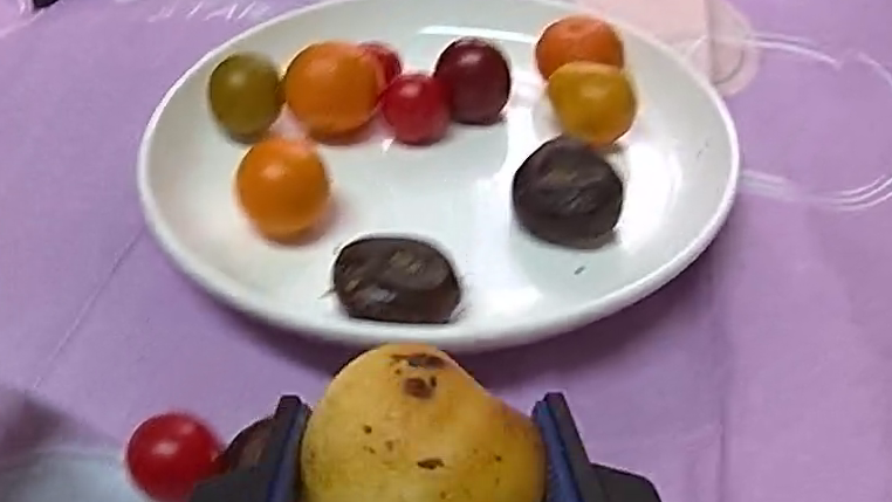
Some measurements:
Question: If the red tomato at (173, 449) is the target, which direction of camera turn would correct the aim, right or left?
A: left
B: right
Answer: A

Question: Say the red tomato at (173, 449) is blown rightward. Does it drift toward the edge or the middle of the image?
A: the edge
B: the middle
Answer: B

